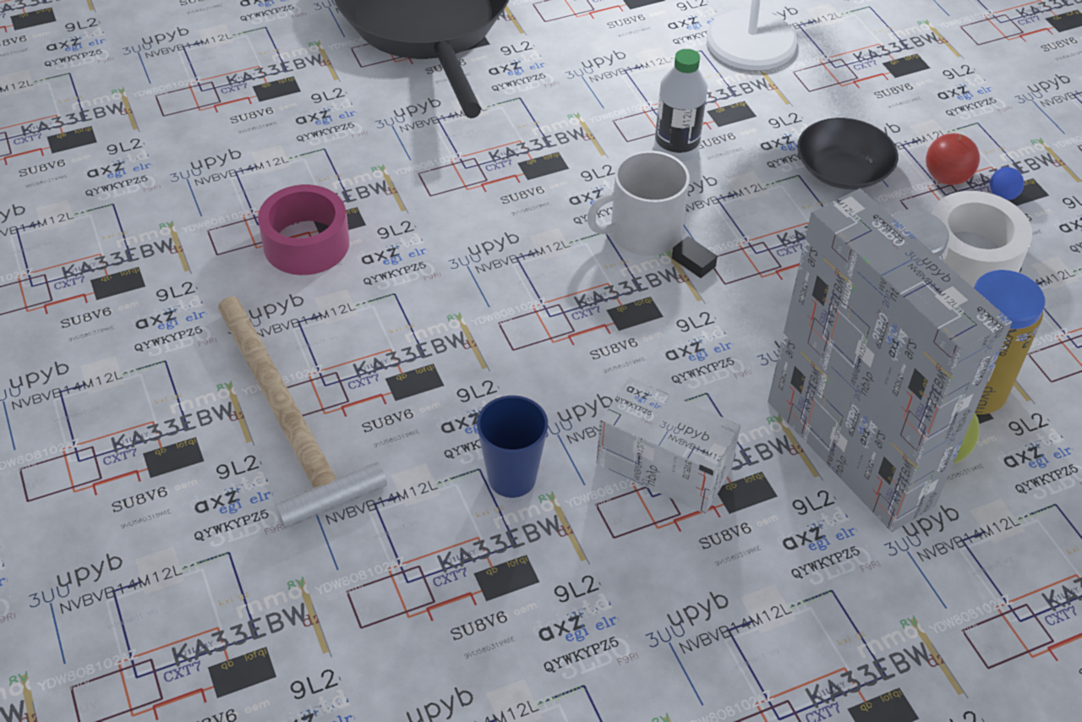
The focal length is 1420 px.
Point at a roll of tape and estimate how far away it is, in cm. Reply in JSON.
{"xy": [300, 210], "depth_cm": 166.4}
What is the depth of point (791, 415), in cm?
148.5
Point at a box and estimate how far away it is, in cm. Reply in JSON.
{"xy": [667, 445], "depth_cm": 138.5}
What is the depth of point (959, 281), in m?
1.25
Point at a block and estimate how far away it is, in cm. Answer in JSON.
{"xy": [694, 257], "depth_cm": 162.8}
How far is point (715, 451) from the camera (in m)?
1.38
